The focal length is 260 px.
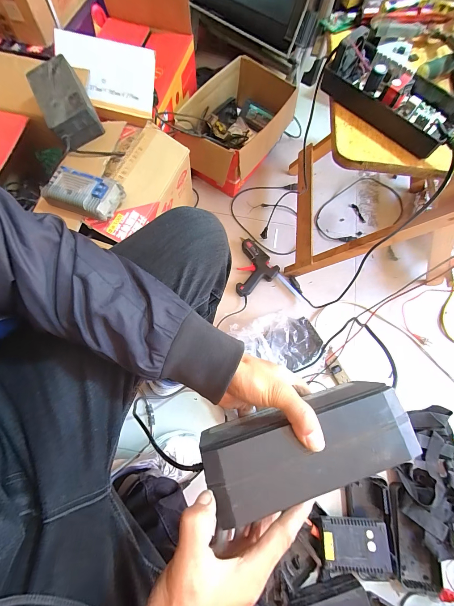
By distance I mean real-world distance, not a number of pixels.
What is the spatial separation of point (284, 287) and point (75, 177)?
2.085ft

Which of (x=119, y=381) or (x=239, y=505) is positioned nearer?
(x=239, y=505)

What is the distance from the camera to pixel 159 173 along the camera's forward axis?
0.643m

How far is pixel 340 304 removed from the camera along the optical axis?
0.845 m

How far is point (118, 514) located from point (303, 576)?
1.965 feet

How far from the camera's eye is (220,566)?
207 millimetres

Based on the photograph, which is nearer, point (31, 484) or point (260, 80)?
point (31, 484)

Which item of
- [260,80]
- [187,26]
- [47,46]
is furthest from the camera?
[260,80]

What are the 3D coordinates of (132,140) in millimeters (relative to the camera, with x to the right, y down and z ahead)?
(-226, -390, 631)

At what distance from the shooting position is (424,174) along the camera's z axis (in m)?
0.344

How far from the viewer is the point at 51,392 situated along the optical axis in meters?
0.294

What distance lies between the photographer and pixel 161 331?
26.9 cm

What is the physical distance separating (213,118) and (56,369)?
0.947 metres

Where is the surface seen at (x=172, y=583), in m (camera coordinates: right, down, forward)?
(-0.039, 0.202, 0.190)

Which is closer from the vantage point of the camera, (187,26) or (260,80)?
(187,26)

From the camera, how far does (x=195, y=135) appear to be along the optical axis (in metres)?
0.768

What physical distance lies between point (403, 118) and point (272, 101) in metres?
0.790

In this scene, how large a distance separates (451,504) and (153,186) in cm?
107.7

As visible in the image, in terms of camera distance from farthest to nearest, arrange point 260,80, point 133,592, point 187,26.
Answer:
point 260,80, point 187,26, point 133,592

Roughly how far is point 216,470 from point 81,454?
0.514 feet

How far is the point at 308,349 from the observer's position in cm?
77.0

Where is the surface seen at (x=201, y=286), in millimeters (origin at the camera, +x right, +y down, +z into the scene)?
(-34, -22, 349)

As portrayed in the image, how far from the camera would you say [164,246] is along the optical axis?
0.322m
